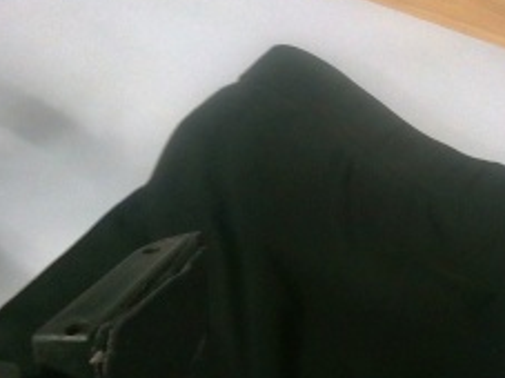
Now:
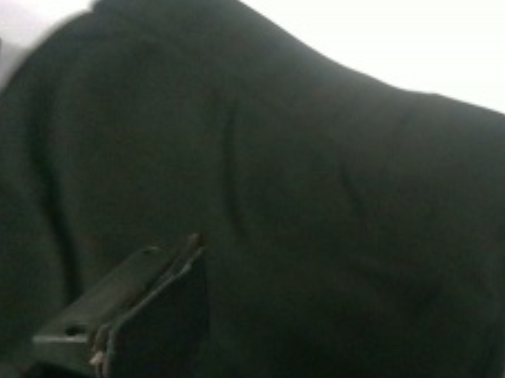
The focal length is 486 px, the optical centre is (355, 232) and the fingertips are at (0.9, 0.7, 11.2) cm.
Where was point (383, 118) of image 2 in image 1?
[458, 176]
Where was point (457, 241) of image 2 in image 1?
out of view
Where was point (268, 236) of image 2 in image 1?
[371, 258]
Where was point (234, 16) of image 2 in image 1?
[351, 94]
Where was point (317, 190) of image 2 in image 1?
[410, 221]
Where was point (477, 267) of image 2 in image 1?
out of view
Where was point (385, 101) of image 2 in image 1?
[460, 164]
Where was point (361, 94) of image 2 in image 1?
[443, 158]
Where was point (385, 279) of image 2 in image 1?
[456, 292]
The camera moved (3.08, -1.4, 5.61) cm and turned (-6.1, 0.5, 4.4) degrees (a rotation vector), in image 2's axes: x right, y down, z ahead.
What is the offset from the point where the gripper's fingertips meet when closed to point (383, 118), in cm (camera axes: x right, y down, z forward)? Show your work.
In image 1: (458, 176)
Lens distortion: small
With the camera's turn undone = (458, 176) rotated by (6.1, -0.5, -4.4) degrees = (449, 115)
Shift in x = 449 - 383 = 66 px
Pixels from centre = 449 - 355 = 94 px
Depth = (focal length * move right - pixels from centre * move ahead) / shift = (486 * 3.08 - 94 * 5.61) / 66 = (1496.88 - 527.34) / 66 = 969.54 / 66 = 14.7 cm
Right of the camera = (x - centre x) * depth / focal length = (383 - 355) * 14.7 / 486 = 0.8 cm
Down from the camera = (y - centre y) * depth / focal length = (118 - 232) * 14.7 / 486 = -3.4 cm
From the fingertips = (right, down, depth) - fingertips = (0.8, -3.4, 14.7) - (0.9, 0.7, 11.2) = (-0.1, -4.1, 3.5) cm
Between the fingers? no
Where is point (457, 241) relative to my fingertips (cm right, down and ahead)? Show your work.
In image 1: out of view, so can't triangulate
Estimated depth ~ 10.9 cm
Right of the camera = (x - centre x) * depth / focal length = (457 - 355) * 10.9 / 486 = 2.3 cm
Down from the camera = (y - centre y) * depth / focal length = (241 - 232) * 10.9 / 486 = 0.2 cm
From the fingertips = (right, down, depth) - fingertips = (2.3, 0.2, 10.9) - (0.9, 0.7, 11.2) = (1.4, -0.5, -0.3) cm
Between the fingers? yes
